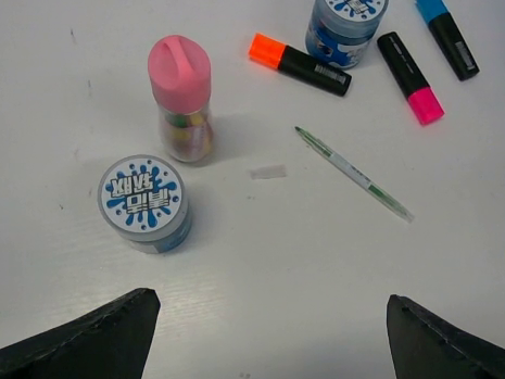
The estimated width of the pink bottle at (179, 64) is 4 centimetres.
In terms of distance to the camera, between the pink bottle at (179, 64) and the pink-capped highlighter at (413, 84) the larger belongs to the pink-capped highlighter.
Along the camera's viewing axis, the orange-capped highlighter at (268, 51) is 41 centimetres out.
